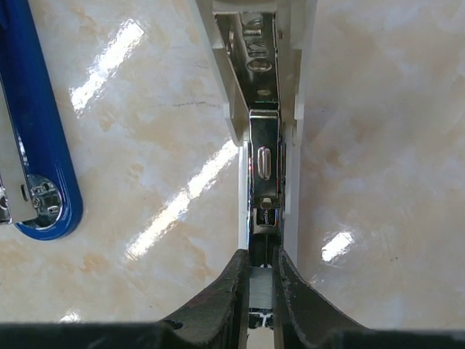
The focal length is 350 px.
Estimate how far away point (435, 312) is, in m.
0.187
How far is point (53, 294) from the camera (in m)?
0.196
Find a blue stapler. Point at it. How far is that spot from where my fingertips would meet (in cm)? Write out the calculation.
Where the fingertips would meet: pixel (262, 256), depth: about 14.9 cm
Blue stapler: pixel (31, 183), depth: about 17.4 cm
Ahead = object depth - fingertip depth = 17.4 - 14.9 = 2.5 cm
Right of the fingertips: about -11.6 cm
Down from the fingertips: about -3.3 cm
Distance = sqrt(ahead^2 + right^2 + down^2) = sqrt(2.5^2 + (-11.6)^2 + (-3.3)^2) = 12.3 cm
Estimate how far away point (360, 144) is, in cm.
17.5
